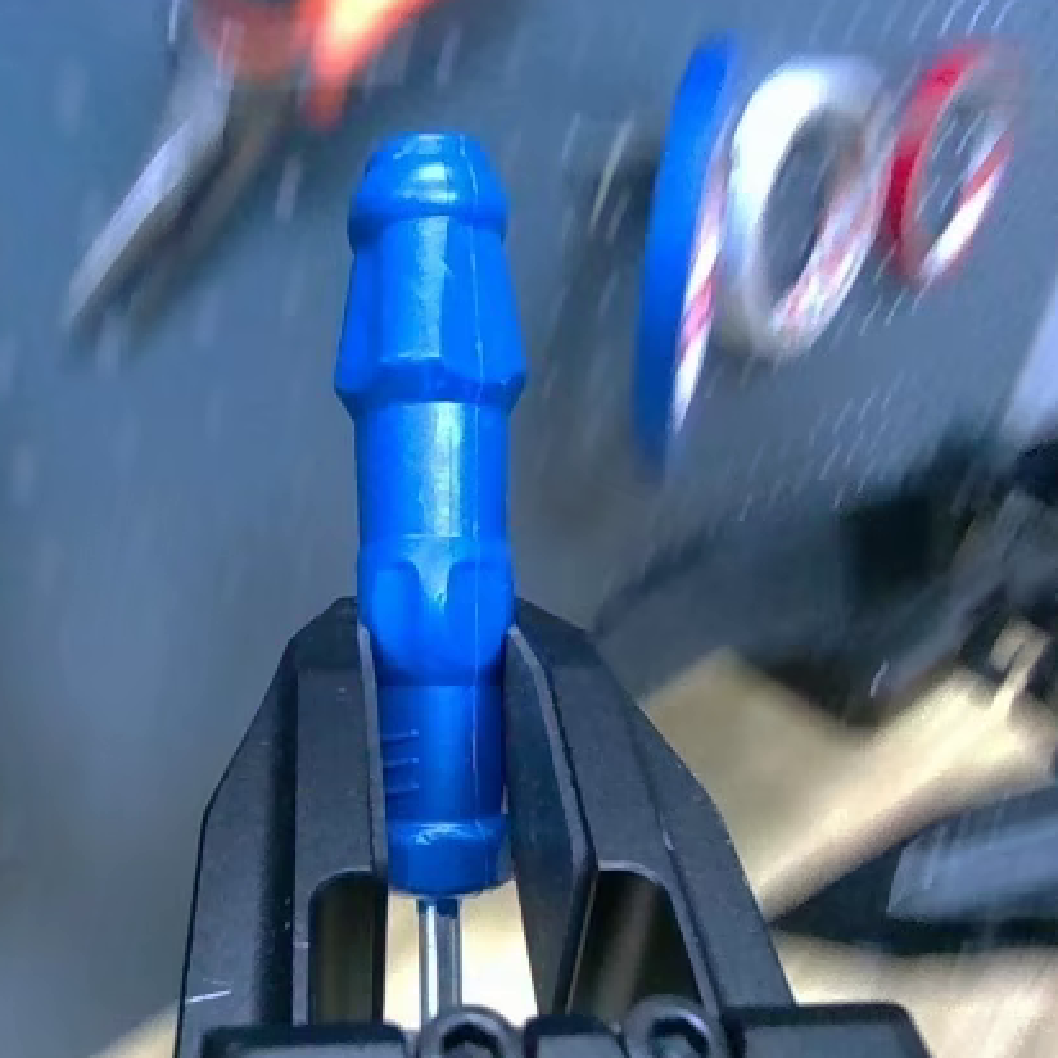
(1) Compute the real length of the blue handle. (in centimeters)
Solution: Around 9.0 cm.
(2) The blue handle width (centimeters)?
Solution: Around 1.7 cm.
